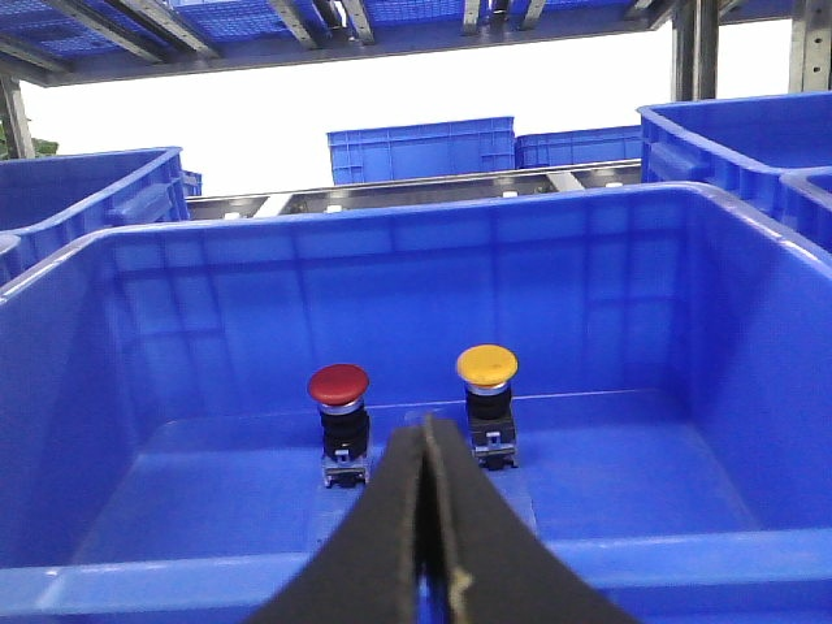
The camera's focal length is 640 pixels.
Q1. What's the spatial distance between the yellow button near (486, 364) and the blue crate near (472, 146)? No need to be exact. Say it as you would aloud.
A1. forty-six inches

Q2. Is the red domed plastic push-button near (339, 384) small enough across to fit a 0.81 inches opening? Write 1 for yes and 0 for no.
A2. 0

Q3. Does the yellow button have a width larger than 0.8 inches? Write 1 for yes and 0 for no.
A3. 1

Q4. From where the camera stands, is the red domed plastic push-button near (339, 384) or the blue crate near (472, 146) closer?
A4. the red domed plastic push-button

